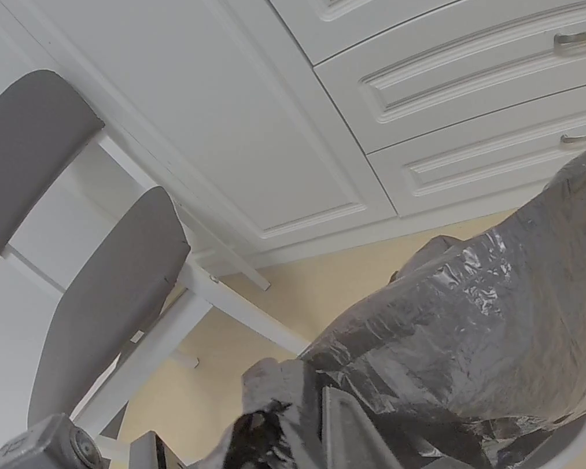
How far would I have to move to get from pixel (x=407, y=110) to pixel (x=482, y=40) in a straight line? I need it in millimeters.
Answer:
155 millimetres
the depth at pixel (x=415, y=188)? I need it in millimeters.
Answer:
561 millimetres
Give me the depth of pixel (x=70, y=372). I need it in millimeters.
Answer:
291 millimetres
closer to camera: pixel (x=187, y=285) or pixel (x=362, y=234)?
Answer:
pixel (x=187, y=285)
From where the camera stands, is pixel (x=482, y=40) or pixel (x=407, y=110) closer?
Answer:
pixel (x=482, y=40)
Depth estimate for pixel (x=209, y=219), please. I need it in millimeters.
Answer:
765 millimetres
